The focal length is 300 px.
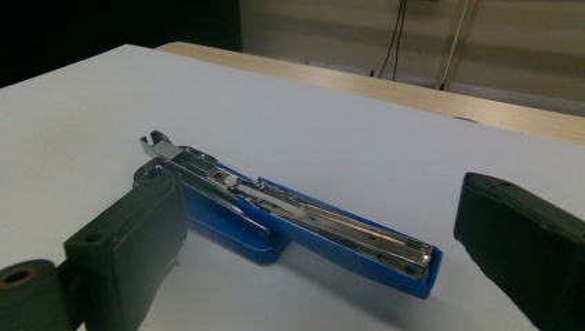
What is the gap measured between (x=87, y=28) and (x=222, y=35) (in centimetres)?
52.2

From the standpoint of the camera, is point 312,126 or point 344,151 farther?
point 312,126

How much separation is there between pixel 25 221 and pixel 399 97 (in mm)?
389

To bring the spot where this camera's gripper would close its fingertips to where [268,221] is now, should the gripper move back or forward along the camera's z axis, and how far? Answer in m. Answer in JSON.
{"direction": "forward", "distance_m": 0.062}

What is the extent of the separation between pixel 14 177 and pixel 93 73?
228 mm

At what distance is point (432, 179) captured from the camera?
23.0 cm

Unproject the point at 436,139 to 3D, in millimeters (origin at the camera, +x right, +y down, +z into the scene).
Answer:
(130, -23, 269)

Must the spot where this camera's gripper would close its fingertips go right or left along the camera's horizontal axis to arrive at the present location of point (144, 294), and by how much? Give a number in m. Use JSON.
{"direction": "left", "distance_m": 0.043}

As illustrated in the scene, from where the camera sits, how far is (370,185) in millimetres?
229

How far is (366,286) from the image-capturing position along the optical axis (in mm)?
167

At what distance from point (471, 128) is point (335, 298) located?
21.5cm

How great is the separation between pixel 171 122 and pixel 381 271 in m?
0.261

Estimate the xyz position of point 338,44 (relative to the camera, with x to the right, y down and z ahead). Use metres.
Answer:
(0.222, -0.571, 1.421)

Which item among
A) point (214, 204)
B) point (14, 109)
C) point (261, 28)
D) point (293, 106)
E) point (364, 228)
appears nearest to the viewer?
point (364, 228)

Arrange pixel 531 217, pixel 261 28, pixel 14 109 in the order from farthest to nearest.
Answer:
1. pixel 261 28
2. pixel 14 109
3. pixel 531 217

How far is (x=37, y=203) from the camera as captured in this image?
9.06 inches

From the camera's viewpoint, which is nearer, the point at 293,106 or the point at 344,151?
the point at 344,151

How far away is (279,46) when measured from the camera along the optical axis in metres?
1.570

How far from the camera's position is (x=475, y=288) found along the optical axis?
0.535 feet

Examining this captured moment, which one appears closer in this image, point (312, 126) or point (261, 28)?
point (312, 126)

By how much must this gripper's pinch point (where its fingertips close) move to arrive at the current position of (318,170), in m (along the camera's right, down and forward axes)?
(0.012, -0.002, 0.133)

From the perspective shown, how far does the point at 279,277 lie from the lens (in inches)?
6.84

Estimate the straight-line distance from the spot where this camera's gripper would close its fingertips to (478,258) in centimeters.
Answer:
5.6

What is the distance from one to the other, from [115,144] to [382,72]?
1332 millimetres

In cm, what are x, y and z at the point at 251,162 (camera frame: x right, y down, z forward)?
(-3.4, -0.3, 25.8)

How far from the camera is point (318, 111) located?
0.319 m

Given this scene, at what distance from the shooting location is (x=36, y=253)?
19.4 centimetres
